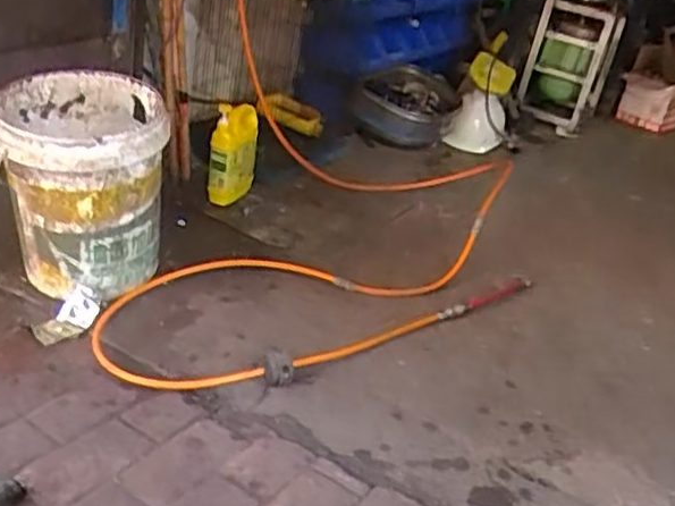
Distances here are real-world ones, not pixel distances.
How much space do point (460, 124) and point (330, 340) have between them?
36.89 inches

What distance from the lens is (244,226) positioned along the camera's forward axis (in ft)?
5.948

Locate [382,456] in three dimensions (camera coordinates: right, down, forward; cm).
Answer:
(7.3, 32.6, 122.1)

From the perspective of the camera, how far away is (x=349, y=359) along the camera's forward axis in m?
1.389

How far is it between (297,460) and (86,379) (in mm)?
393

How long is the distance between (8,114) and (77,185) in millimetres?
238

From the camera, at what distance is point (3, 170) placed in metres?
1.365

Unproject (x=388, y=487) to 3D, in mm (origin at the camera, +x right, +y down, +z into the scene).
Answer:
(77, 355, 1156)

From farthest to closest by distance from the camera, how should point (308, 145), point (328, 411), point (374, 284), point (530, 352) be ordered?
point (308, 145), point (374, 284), point (530, 352), point (328, 411)

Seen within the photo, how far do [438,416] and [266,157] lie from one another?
3.286ft

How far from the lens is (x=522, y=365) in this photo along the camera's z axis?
1.456 metres

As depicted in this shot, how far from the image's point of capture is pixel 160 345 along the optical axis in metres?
1.390

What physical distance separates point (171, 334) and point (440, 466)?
53.9 cm

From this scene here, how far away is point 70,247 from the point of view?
1387mm

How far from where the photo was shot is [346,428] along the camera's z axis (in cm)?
126.5

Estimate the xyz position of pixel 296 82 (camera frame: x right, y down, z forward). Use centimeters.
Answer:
(-13.4, -56.0, 252.4)

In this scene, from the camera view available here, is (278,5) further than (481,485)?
Yes

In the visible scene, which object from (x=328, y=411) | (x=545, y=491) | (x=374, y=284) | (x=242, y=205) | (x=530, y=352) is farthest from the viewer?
(x=242, y=205)

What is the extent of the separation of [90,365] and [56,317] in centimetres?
17.9

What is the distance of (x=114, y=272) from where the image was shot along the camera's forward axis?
1.446m

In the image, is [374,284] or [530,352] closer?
[530,352]

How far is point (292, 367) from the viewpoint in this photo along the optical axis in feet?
4.231

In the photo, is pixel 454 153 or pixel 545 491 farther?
pixel 454 153
